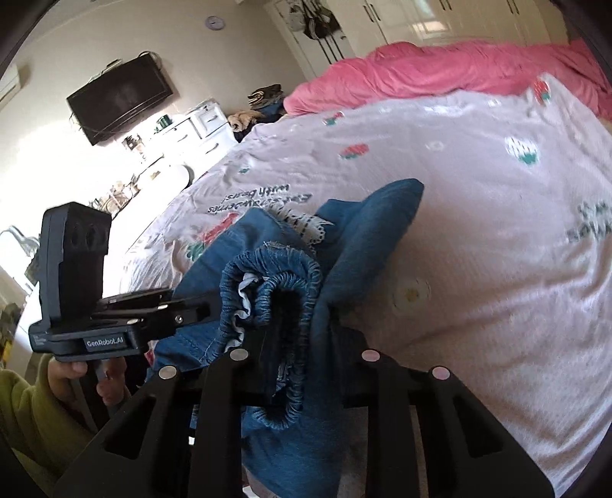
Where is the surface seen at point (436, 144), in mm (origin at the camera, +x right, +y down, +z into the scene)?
(212, -171, 304)

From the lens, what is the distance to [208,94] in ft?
5.461

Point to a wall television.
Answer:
(119, 100)

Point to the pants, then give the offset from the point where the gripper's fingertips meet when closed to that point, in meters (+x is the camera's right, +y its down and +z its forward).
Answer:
(367, 230), offset (0.037, -0.049, 0.005)

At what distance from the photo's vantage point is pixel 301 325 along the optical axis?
10.9 cm

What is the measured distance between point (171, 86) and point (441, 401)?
224.7 cm

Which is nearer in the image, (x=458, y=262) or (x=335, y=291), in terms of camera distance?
(x=335, y=291)

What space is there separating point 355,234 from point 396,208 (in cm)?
3.2

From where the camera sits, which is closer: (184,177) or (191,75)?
(184,177)

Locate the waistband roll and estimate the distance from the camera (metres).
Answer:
(283, 291), 0.118 metres

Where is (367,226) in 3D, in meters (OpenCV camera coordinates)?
(0.038, -0.015, 0.136)

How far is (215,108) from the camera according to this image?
1414 millimetres

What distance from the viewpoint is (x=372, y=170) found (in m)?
0.324

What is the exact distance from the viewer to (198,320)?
0.433 feet

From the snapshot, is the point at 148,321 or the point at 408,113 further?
the point at 408,113

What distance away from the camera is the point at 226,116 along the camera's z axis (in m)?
1.867

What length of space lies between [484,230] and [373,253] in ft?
0.467

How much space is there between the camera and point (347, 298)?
11.7cm

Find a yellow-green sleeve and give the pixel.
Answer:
[27, 406]

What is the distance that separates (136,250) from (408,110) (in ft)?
2.664

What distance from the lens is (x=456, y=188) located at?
22.6 centimetres
